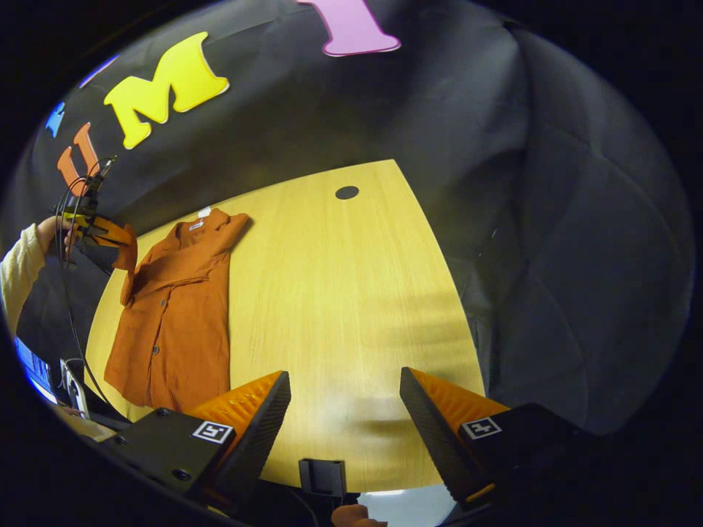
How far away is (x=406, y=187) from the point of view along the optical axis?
1.685ft

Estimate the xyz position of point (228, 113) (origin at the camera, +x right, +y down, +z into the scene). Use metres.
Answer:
(-0.274, -0.391, 0.375)

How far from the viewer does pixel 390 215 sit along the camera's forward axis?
1.507 feet

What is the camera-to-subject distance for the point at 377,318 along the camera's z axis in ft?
1.06

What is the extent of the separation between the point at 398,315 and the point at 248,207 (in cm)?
51.5

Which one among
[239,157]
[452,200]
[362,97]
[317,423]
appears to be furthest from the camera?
[452,200]

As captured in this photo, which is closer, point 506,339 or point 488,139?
point 488,139

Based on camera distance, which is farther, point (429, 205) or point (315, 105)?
point (429, 205)

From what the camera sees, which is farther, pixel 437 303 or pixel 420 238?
pixel 420 238

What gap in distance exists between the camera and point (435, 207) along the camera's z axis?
0.65 m

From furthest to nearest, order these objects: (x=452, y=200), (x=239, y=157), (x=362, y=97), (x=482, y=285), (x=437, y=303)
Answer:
1. (x=482, y=285)
2. (x=452, y=200)
3. (x=239, y=157)
4. (x=362, y=97)
5. (x=437, y=303)

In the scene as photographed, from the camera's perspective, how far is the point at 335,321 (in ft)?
1.09

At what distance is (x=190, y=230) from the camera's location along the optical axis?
59.4cm

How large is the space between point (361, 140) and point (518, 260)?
0.59 metres

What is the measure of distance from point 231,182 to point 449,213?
658 millimetres

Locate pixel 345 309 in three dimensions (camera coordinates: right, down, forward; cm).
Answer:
(-0.9, 7.8, 34.2)

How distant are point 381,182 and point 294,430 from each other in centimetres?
59.1

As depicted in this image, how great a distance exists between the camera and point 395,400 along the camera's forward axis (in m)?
0.24

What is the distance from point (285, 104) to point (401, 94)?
0.26 meters

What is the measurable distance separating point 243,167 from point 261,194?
0.11 metres

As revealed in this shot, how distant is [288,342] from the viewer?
0.32 meters

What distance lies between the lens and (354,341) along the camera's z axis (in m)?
0.31

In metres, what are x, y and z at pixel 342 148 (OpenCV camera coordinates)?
(-0.021, -0.332, 0.534)
